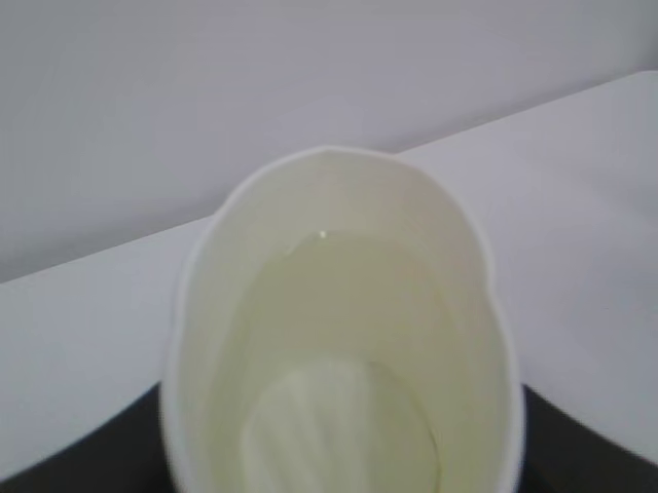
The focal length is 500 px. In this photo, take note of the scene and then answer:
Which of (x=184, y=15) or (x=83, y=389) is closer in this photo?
(x=83, y=389)

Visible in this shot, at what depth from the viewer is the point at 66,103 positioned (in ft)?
1.029

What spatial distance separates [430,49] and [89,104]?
275 millimetres

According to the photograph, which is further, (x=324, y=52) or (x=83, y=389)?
(x=324, y=52)

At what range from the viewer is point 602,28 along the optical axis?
54.3cm

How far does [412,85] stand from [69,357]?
34.1 cm

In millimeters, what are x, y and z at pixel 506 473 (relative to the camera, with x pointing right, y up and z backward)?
(24, -33, -69)

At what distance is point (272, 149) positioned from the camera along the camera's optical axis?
1.359 feet

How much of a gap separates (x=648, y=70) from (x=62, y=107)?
0.664 metres

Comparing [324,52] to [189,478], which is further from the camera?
[324,52]

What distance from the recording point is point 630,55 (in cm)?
60.1

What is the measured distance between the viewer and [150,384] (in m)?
0.255

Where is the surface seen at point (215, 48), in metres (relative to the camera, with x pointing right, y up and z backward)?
(-0.076, 0.121, -0.340)

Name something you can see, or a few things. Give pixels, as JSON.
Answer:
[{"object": "water", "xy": [344, 340]}]

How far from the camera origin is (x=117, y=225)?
38.2cm

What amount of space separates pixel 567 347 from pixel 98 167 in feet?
1.019

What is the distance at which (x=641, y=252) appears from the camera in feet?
1.058

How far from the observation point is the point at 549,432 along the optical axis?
74mm
